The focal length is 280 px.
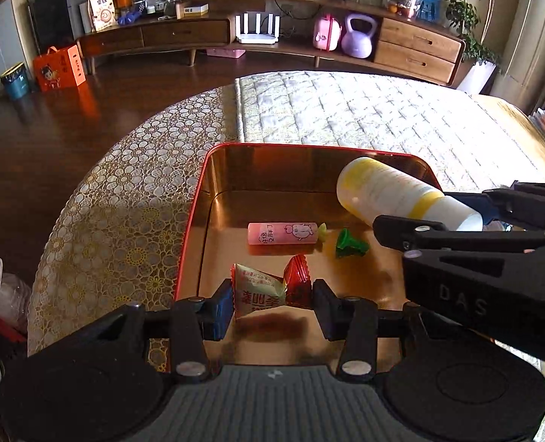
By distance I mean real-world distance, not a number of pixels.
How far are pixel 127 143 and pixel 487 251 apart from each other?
1.195 feet

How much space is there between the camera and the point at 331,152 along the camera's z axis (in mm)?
213

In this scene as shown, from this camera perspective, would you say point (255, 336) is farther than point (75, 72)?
No

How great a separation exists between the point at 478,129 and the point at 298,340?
0.468 m

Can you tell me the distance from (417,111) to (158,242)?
0.413 meters

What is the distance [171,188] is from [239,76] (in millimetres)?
1438

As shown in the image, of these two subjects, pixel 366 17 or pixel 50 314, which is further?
pixel 366 17

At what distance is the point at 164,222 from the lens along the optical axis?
242 mm

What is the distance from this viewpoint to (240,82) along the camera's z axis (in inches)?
15.64

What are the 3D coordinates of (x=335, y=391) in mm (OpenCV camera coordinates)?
(14, 37, 52)

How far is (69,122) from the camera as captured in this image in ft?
3.993

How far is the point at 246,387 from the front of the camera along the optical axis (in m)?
0.054

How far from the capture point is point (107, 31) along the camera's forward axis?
1299mm

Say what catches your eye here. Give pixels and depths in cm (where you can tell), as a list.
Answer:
- quilted mat (352, 110): 36.5 cm
- plastic bottle (1, 291)
- wrapped candy (258, 291): 14.1 cm
- pink tube (282, 233): 20.7 cm
- red tin box (191, 230): 16.6 cm

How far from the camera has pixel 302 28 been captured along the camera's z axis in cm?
149.4

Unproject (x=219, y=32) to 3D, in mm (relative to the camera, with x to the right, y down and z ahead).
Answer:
(-302, -1072, 1337)

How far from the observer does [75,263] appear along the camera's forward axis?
20.9 centimetres

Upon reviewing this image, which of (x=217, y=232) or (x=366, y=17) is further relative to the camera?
(x=366, y=17)
